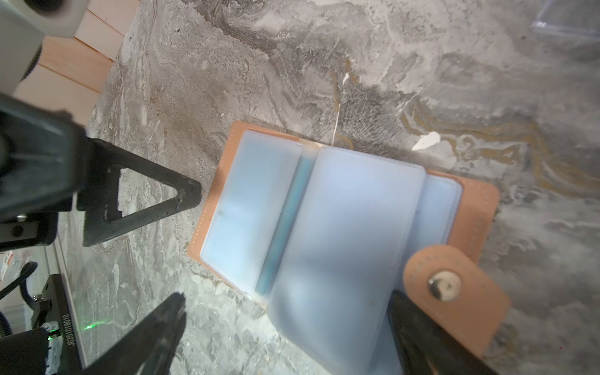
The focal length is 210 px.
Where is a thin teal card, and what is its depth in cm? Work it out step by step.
Pixel: (285, 220)
Edges: (261, 293), (310, 151)
Span in pixels = √((310 − 261)² + (293 − 151)²) = 150 px
True span ≈ 8.4 cm
Depth = focal length × true span / span in pixels = 210 × 8.4 / 150 = 11.8 cm
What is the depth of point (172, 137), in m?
0.225
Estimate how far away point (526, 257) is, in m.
0.083
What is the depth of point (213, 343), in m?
0.149
